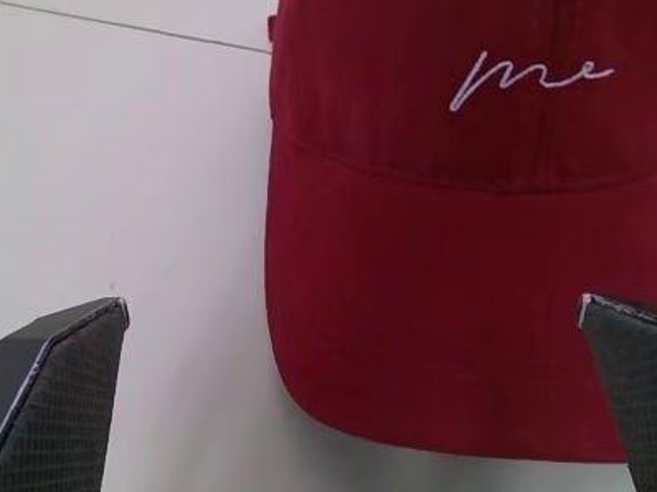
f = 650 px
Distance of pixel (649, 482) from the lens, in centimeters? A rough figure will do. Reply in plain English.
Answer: The camera is separated from pixel (649, 482) by 9 centimeters.
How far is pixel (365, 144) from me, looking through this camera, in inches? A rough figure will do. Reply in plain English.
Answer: Pixel (365, 144) has a depth from the camera of 8 inches.
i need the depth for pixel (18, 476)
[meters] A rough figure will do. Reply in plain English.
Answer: Measured from the camera, pixel (18, 476) is 0.06 meters away.
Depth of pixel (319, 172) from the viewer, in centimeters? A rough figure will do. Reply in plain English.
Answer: Measured from the camera, pixel (319, 172) is 21 centimeters away.
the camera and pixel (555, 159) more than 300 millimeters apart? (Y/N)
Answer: N
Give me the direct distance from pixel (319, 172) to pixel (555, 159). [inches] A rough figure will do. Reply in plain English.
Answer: As the crow flies, pixel (319, 172) to pixel (555, 159) is 3 inches.
